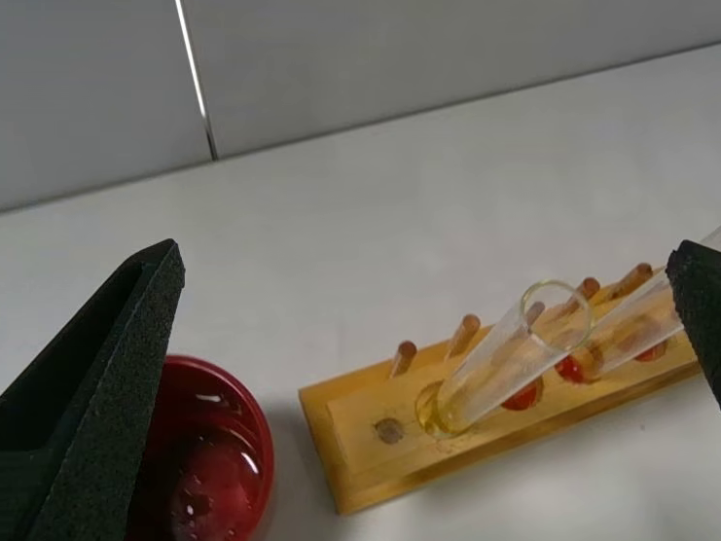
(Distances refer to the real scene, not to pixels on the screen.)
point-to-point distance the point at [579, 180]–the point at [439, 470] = 0.213 m
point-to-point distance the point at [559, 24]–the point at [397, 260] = 0.180 m
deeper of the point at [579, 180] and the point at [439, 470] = the point at [579, 180]
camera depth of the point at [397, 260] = 0.366 m
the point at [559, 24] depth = 0.388 m
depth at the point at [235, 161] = 0.393 m
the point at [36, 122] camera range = 0.319 m
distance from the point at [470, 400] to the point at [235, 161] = 0.243 m
